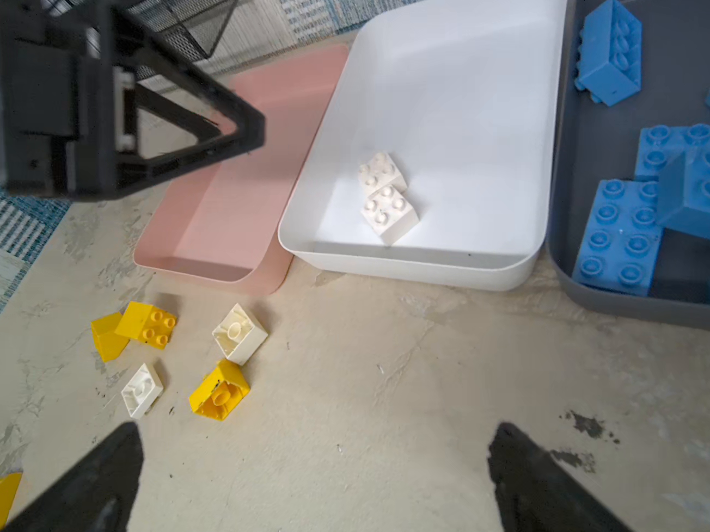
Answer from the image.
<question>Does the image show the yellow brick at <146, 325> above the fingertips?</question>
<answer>Yes.</answer>
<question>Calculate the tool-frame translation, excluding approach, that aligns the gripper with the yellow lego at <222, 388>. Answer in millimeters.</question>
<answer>In the gripper frame, pointing the fingers straight at the yellow lego at <222, 388> calls for a shift of 67 millimeters left and 126 millimeters down.</answer>
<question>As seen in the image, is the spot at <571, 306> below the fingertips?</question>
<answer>No.</answer>
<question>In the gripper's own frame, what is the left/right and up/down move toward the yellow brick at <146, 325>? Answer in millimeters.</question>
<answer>To line the gripper up with the yellow brick at <146, 325> in its own frame, it should move 154 millimeters left and 130 millimeters down.</answer>
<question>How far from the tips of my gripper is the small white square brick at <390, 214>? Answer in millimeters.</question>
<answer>approx 202 millimeters</answer>
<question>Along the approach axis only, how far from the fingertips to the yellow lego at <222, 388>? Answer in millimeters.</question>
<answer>Looks like 136 millimeters.</answer>
